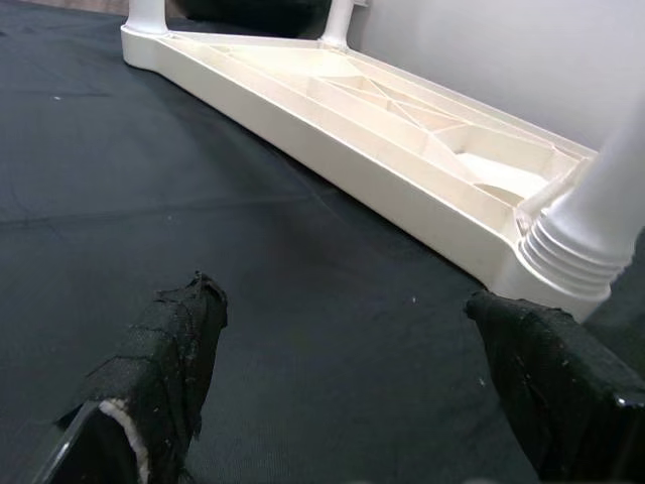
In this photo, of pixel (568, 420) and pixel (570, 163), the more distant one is pixel (570, 163).
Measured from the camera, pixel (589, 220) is 0.22 m away.
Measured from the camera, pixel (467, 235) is 0.28 m away.
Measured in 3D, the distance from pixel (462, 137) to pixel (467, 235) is 0.23 m.
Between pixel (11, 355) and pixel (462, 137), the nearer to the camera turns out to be pixel (11, 355).
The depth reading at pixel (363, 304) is 0.24 m.
